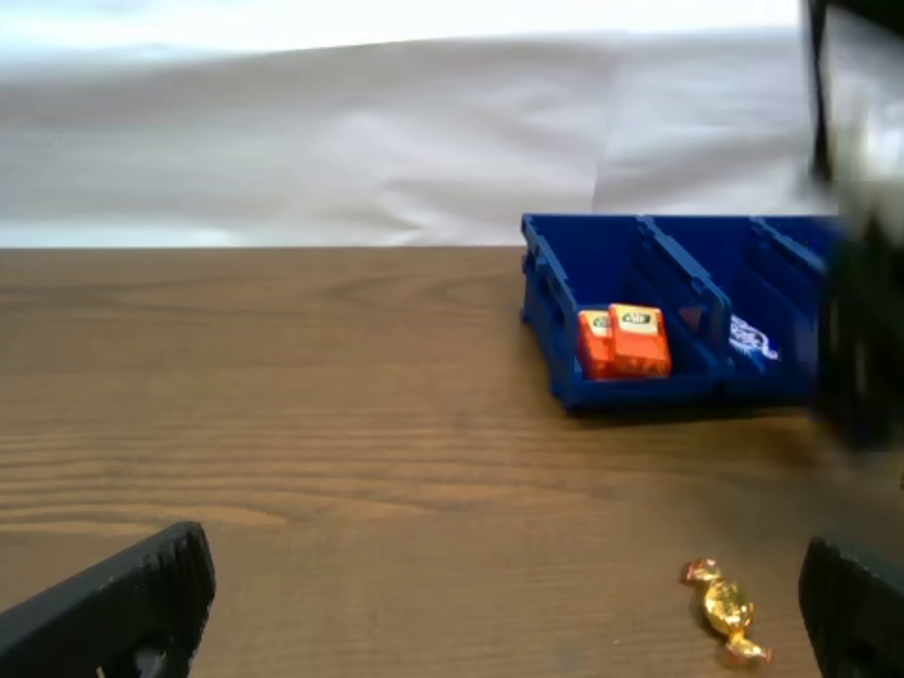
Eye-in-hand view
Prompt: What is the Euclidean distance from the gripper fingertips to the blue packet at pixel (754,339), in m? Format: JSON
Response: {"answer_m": 0.415}

